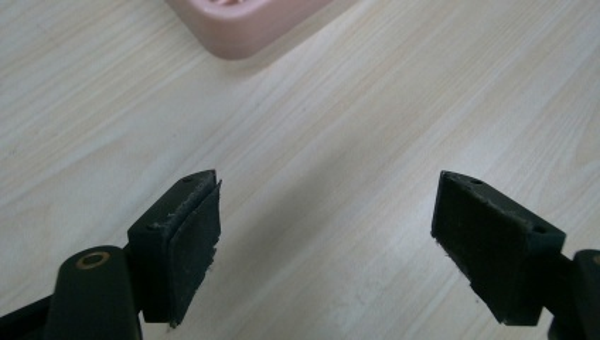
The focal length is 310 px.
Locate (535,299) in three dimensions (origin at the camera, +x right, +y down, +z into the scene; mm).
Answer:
(52, 29, 67)

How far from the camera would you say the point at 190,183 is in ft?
0.271

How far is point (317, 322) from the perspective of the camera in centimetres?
15.2

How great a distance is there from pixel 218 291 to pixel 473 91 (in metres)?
0.183

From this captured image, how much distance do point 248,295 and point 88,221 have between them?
3.40 inches

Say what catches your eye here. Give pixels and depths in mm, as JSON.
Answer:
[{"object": "pink dish", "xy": [248, 23], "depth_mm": 150}]

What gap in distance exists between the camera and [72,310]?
51 mm

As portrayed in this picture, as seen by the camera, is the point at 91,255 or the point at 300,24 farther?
the point at 300,24

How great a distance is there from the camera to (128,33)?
169mm

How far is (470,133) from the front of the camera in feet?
0.586

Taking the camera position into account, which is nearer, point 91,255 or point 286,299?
point 91,255

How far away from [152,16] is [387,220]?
17.3cm

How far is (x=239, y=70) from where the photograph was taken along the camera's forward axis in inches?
6.75

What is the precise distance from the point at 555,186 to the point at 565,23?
11.1cm

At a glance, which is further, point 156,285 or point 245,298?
point 245,298

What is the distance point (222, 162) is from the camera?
161mm

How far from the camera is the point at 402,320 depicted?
15.6 cm

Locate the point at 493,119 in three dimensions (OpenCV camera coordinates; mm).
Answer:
(115, -30, 182)
